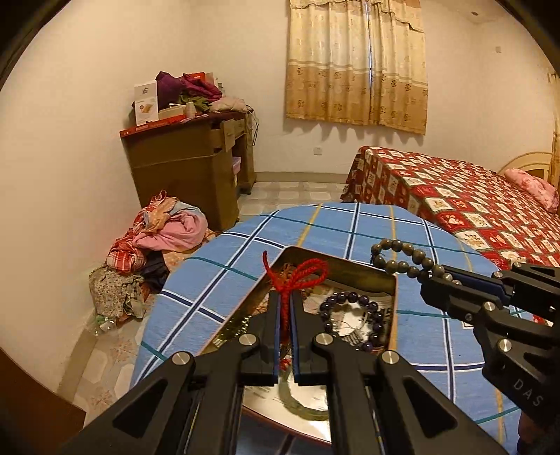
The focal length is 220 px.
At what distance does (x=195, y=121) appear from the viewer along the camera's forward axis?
0.881 metres

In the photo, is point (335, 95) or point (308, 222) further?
point (335, 95)

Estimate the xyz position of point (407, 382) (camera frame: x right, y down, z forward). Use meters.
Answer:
(0.042, 0.048, 0.052)

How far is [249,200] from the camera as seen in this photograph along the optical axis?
6.290ft

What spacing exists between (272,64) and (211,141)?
133.1cm

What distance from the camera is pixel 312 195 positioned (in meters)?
1.997

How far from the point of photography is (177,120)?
2.877 feet

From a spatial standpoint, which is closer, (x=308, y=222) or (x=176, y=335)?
(x=176, y=335)

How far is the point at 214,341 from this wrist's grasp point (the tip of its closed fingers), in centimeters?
8.6

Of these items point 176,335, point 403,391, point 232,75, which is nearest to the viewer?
point 403,391

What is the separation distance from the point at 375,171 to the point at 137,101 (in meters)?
1.359

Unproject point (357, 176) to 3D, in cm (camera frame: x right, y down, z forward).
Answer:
(50.1, -43.6, 133.5)

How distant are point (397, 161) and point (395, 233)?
758 mm

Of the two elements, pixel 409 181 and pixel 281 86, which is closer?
pixel 409 181

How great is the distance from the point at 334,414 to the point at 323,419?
0.143 meters

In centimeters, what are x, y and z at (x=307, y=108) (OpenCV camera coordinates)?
(23.3, -126.4, 175.9)

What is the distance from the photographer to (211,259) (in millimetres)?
312

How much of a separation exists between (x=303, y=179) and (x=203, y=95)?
4.534ft

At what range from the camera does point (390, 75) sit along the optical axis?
1423 mm

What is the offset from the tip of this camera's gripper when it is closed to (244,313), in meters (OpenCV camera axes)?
(-0.038, 0.039, 0.079)

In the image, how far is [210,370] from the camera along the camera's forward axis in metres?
0.061

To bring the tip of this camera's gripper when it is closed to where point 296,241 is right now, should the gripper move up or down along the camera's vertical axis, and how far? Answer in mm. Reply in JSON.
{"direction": "up", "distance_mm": 35}

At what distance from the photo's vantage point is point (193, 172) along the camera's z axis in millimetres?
1058

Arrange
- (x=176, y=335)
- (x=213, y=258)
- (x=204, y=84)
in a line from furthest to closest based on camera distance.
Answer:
(x=204, y=84), (x=213, y=258), (x=176, y=335)

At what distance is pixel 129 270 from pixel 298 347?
3.504 ft

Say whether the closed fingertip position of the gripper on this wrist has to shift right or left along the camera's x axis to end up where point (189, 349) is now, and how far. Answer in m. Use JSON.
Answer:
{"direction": "left", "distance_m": 0.098}

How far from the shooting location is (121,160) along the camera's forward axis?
0.930 metres
